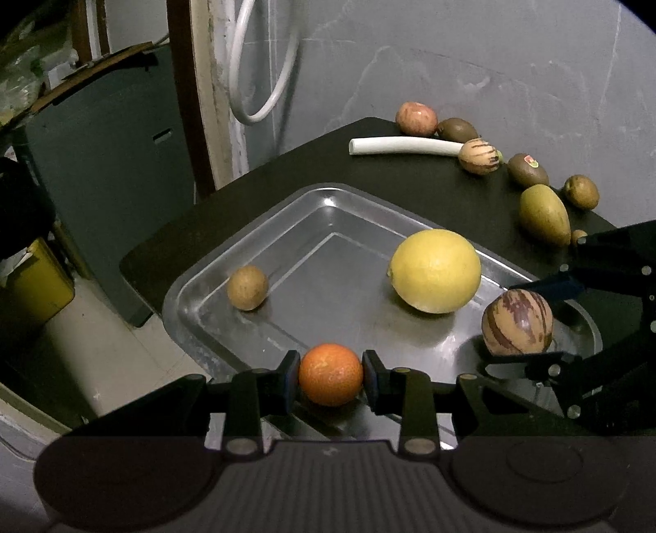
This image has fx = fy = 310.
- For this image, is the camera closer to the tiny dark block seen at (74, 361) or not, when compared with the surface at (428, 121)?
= not in frame
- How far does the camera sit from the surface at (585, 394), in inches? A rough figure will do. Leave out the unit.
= 4
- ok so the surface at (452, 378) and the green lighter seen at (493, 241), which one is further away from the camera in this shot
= no green lighter visible
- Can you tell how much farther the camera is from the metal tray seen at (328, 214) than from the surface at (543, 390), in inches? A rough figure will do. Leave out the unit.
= 4
